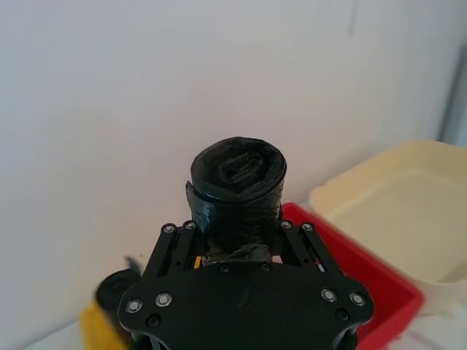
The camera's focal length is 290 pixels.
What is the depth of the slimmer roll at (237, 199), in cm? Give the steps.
True span ≈ 4.6 cm
Edges: (187, 199), (279, 199)
Span in the image = 279 - 187 = 92 px
Depth = focal length × true span / span in the image = 290 × 4.6 / 92 = 14.5 cm
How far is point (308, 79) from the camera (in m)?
0.469
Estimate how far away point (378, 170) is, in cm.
57.7
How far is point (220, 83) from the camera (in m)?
0.400
